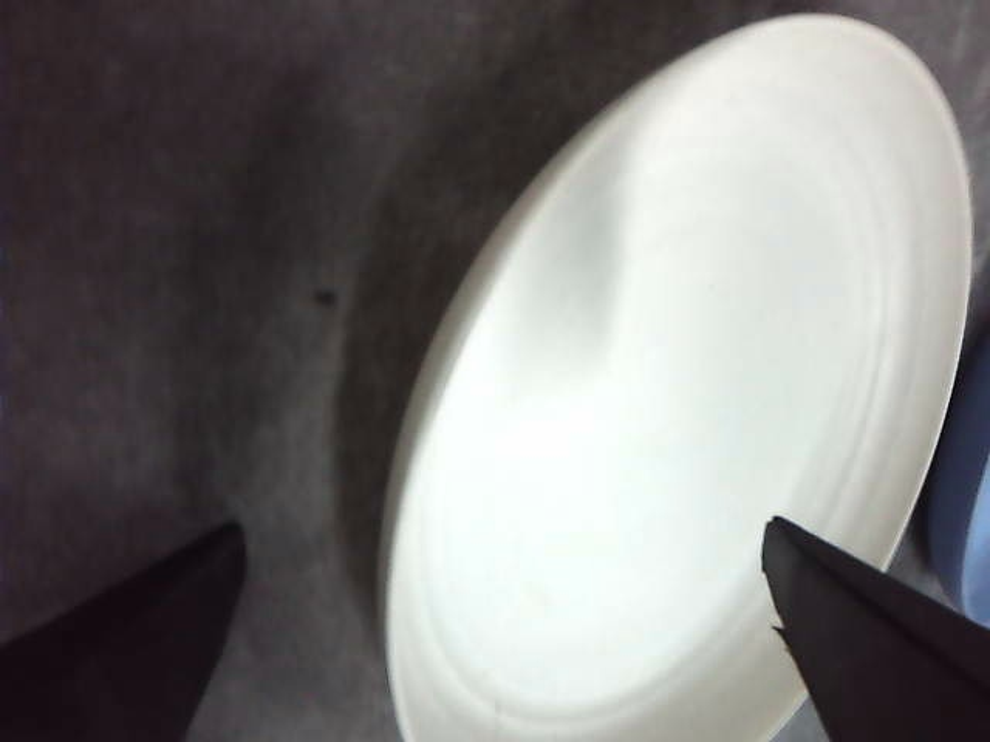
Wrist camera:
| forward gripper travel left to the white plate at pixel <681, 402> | 6.5 cm |
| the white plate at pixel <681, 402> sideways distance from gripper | 4.5 cm right |
